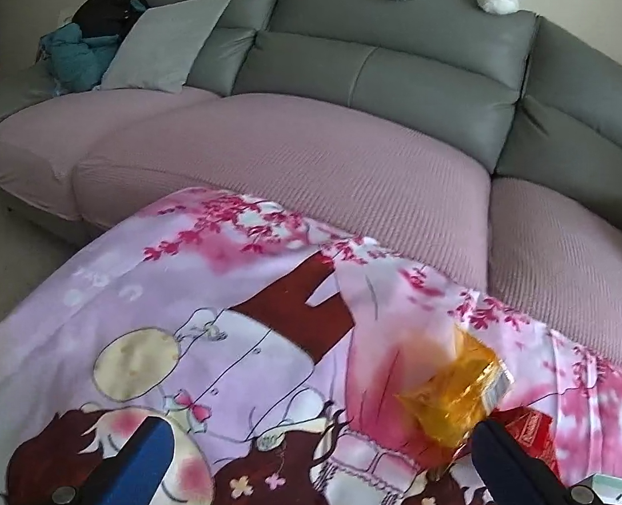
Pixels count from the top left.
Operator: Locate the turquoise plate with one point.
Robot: No turquoise plate in view.
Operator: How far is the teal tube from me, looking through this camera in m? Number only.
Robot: Not found.
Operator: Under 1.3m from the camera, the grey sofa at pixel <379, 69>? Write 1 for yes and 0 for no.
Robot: 1
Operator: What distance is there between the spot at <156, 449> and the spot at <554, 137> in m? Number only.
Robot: 0.982
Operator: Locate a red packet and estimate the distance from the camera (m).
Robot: <530, 430>, 0.172m
